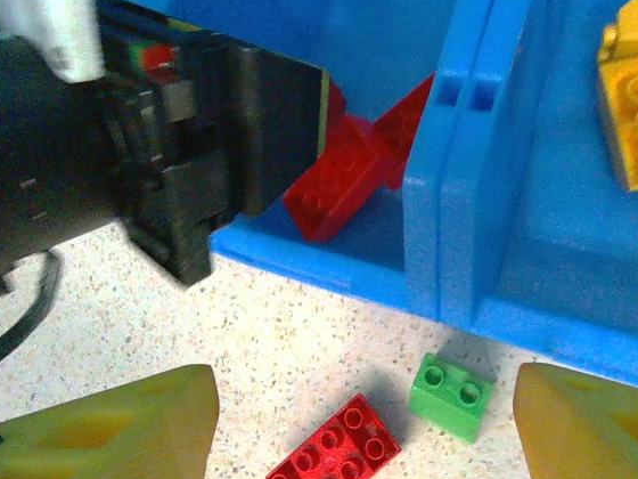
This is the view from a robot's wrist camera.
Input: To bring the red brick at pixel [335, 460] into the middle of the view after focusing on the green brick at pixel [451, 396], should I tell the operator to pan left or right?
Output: left
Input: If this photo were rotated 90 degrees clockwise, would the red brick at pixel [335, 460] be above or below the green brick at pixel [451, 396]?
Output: above
